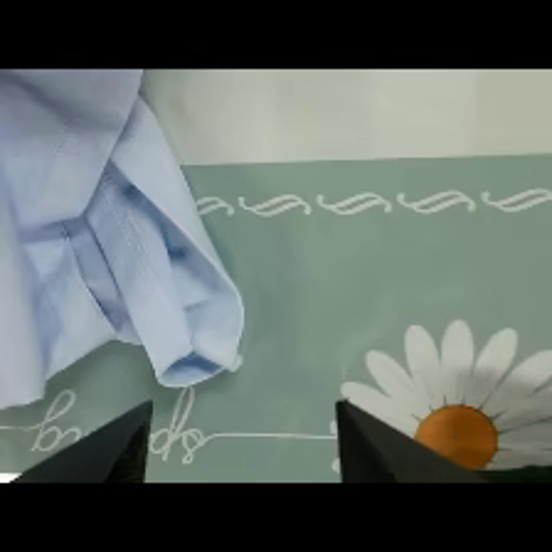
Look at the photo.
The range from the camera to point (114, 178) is 27.1 cm.
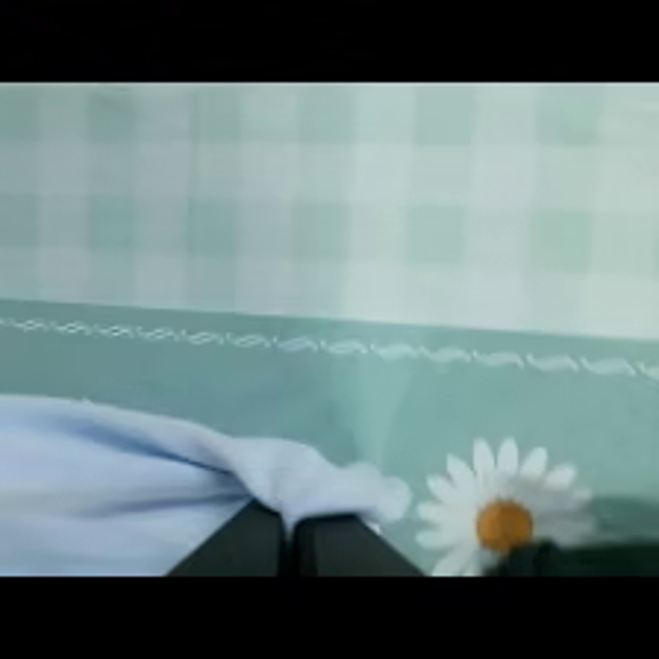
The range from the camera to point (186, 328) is 50.4 cm.
